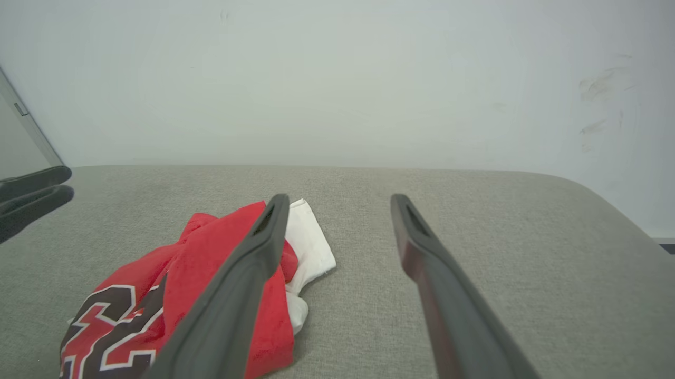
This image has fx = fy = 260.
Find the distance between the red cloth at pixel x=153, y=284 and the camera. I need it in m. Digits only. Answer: 0.196
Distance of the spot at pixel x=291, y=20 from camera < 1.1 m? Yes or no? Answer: Yes
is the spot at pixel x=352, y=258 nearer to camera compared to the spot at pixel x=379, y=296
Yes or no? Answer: No
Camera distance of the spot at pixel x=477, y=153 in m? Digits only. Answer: 0.567
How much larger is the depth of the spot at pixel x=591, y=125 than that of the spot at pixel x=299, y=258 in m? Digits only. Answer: 0.242
